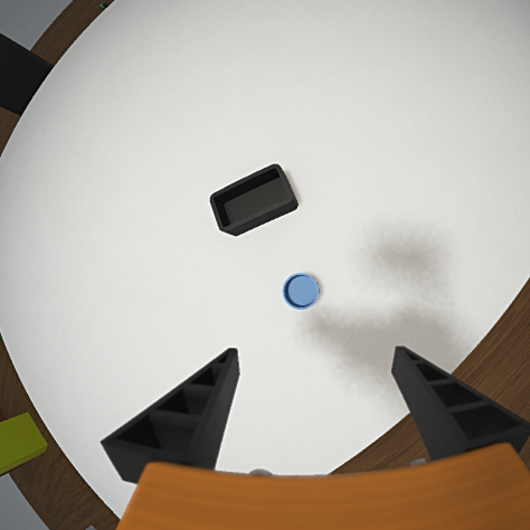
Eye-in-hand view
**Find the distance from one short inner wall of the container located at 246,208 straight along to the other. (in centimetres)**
~6.8 centimeters

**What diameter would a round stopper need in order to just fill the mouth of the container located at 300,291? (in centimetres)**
~3.0 centimeters

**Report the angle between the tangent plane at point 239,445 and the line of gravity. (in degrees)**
~90 degrees

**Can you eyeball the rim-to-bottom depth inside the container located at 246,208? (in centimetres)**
~2.5 centimeters

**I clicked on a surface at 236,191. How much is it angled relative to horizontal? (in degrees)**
~86 degrees

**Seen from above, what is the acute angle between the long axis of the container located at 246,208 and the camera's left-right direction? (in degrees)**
~21 degrees

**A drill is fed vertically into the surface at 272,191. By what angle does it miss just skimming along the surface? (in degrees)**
~90 degrees

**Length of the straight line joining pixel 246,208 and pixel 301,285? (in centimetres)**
~9.6 centimeters

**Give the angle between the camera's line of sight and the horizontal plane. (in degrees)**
~74 degrees

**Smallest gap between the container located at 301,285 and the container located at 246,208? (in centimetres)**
~6.0 centimeters

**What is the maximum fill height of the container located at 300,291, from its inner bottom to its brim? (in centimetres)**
~1.4 centimeters

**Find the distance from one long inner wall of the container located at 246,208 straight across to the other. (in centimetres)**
~3.3 centimeters

